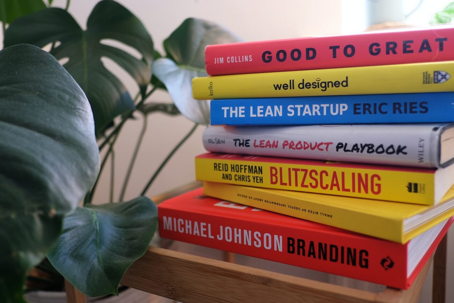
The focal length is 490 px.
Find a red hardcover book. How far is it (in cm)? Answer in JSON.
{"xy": [295, 239], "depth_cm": 41.4}
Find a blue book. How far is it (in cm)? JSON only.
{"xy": [349, 108], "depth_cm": 42.5}
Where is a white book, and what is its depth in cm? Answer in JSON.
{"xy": [351, 142], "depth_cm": 41.8}
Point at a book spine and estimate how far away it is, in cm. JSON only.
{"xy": [348, 52], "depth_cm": 42.2}
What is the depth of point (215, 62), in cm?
47.6
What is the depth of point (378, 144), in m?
0.40
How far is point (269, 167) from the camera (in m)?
0.46
